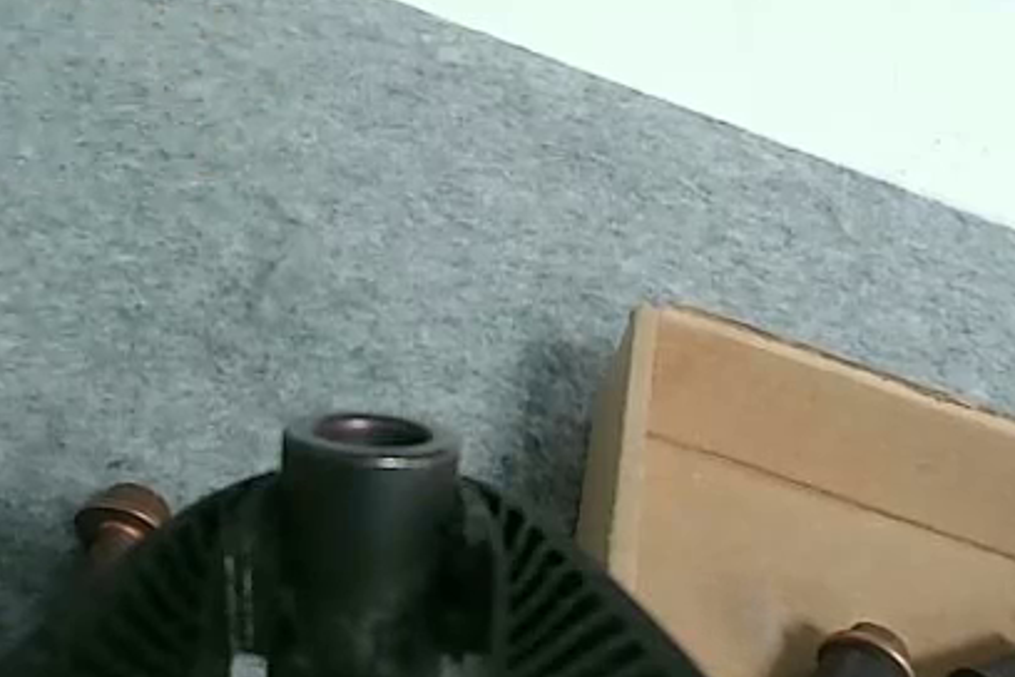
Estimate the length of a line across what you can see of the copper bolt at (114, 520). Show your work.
Actual span ≈ 1.8 cm
Edge pixels: (82, 544), (154, 491)
Apparent span = √((154 − 82)² + (544 − 491)²) = 89 px
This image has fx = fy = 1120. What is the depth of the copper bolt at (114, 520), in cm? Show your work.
Distance from the camera = focal length × actual span / apparent span = 1120 × 1.8 / 89 = 22.7 cm
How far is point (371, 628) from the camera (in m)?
0.117
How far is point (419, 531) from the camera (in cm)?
11.8
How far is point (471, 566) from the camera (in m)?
0.118
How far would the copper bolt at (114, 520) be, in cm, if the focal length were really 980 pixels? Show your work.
Distance from the camera = focal length × actual span / apparent span = 980 × 1.8 / 89 = 19.8 cm
